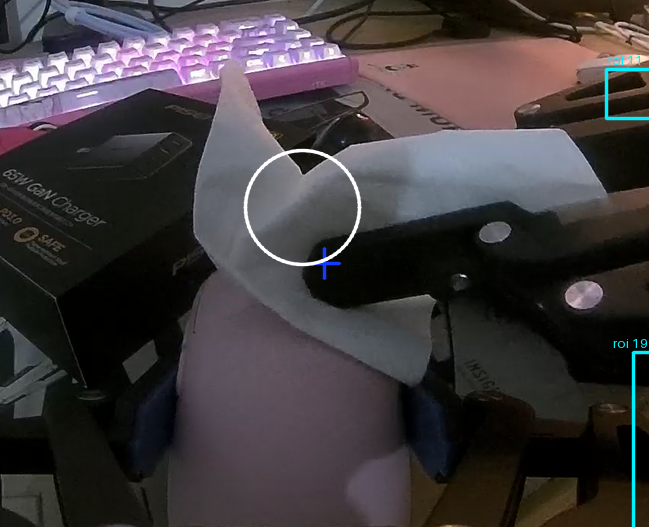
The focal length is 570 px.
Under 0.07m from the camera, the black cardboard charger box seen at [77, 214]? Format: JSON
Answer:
{"value": false}
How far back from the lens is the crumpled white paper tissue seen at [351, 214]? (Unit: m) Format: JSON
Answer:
{"value_m": 0.119}
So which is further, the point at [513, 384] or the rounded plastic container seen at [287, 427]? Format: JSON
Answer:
{"value": "point at [513, 384]"}
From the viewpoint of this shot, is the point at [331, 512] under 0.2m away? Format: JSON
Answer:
{"value": true}
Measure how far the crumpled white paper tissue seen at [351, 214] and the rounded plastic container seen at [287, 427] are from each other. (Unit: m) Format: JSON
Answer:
{"value_m": 0.046}
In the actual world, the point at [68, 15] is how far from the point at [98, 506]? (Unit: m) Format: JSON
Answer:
{"value_m": 0.441}
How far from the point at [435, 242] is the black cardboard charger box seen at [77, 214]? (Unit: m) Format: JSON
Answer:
{"value_m": 0.122}
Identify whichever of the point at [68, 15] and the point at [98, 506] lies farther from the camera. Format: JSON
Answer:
{"value": "point at [68, 15]"}
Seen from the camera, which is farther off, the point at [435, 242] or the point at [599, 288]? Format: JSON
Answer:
{"value": "point at [435, 242]"}
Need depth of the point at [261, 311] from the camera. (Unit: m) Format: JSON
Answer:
{"value_m": 0.131}
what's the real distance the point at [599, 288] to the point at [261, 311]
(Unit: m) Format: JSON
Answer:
{"value_m": 0.075}
